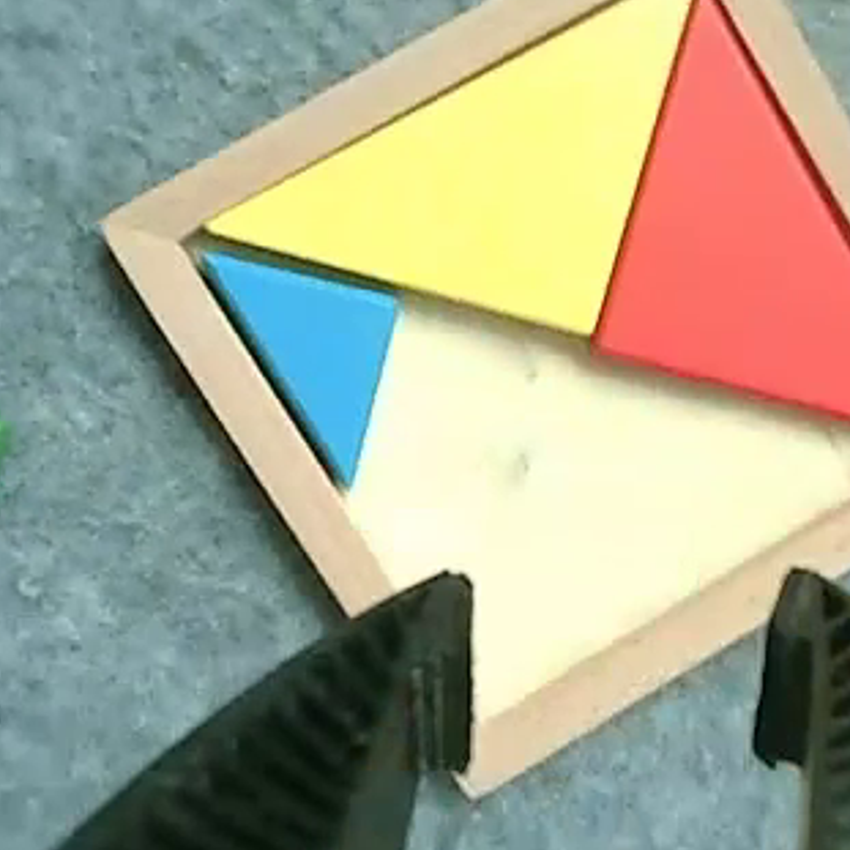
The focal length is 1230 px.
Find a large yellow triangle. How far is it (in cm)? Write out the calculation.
Pixel: (474, 173)
Edges: (448, 93), (580, 338)
Span in the image = sqrt((580 - 448)**2 + (338 - 93)**2) = 278 px
True span ~ 4.7 cm
Distance = focal length * true span / span in the image = 1230 * 4.7 / 278 = 20.8 cm
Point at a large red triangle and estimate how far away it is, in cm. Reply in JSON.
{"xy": [761, 252], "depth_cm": 21.5}
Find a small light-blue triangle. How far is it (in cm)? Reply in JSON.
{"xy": [310, 343], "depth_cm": 20.8}
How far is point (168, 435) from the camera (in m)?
0.21
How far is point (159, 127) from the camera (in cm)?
21.2
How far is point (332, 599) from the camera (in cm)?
21.8
